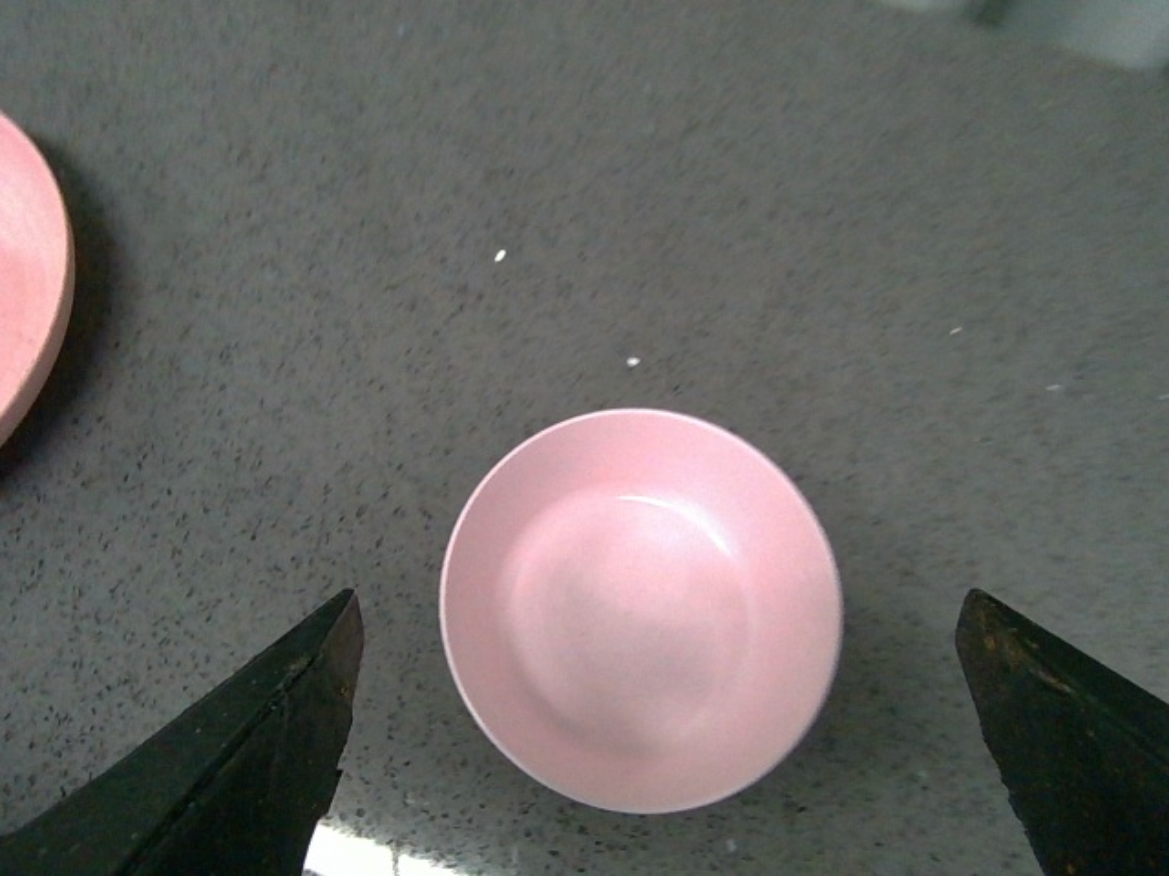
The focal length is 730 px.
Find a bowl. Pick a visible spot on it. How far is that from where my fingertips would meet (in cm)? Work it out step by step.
Where the fingertips would meet: pixel (642, 610), depth: about 10.0 cm
Bowl: pixel (643, 612), depth: about 25.9 cm
Forward = object depth - fingertip depth = 25.9 - 10.0 = 15.9 cm
Right of the fingertips: about 1.3 cm
Down from the fingertips: about 3.6 cm
Distance = sqrt(forward^2 + right^2 + down^2) = sqrt(15.9^2 + 1.3^2 + 3.6^2) = 16.4 cm
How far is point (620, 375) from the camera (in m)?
0.296
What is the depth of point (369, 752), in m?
0.241
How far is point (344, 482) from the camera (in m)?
0.274
